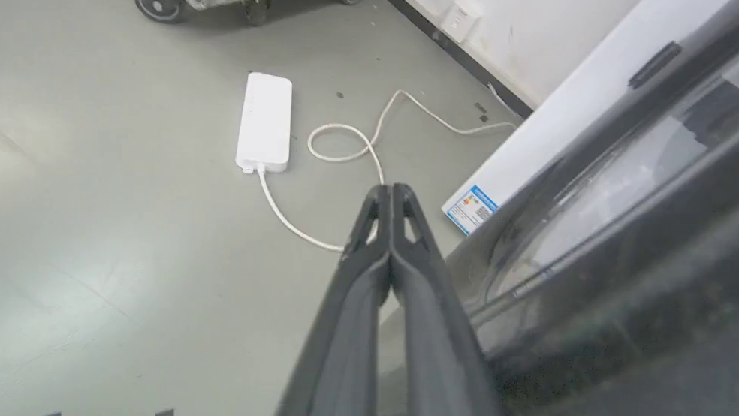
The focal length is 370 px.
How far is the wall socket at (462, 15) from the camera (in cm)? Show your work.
Real size ≈ 12.2 cm
Edges: (448, 36), (472, 2)
Size in pixels = sqrt((472 - 448)^2 + (36 - 2)^2) = 42 px
Depth = focal length * real size / size in pixels = 370 * 12.2 / 42 = 107.5 cm
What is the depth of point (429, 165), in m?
0.872
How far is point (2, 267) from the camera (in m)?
0.458
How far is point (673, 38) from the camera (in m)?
0.397
